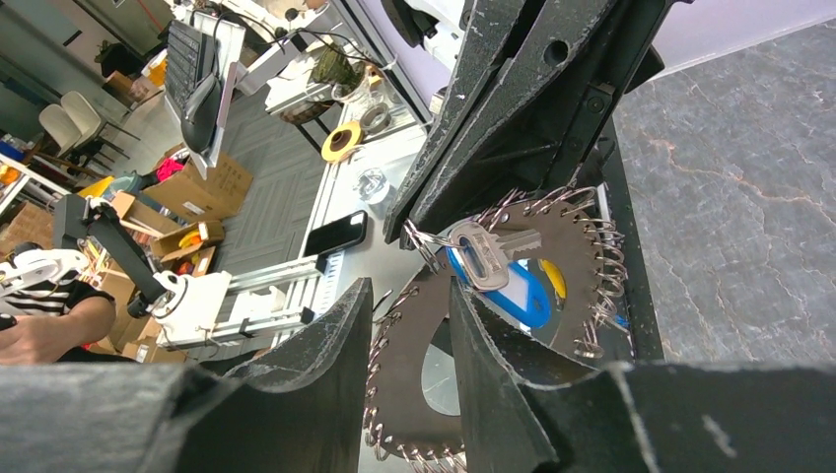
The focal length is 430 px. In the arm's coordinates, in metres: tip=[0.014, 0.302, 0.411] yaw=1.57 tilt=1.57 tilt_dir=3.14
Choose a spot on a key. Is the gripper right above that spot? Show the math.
Key: at (483, 258)
Spot straight below the gripper: below the image
Error right in the image ≈ 0.024 m
Error up in the image ≈ 0.013 m
Image right, in the arm's axes = (cos(yaw), sin(yaw)) = (cos(1.57), sin(1.57)) = (0.001, 1.000)
Image up, in the arm's axes = (-sin(yaw), cos(yaw)) = (-1.000, 0.001)
Move = error right · image right + error up · image up = 0.024 · (0.001, 1.000) + 0.013 · (-1.000, 0.001) = (-0.013, 0.024) m
Target = tip + move = (0.014, 0.302) + (-0.013, 0.024) = (0.001, 0.326) m
Distance to move = √((-0.013)² + 0.024²) = 0.027 m
Lined up (within 0.02 m)? 0.027 ≥ 0.02, so no
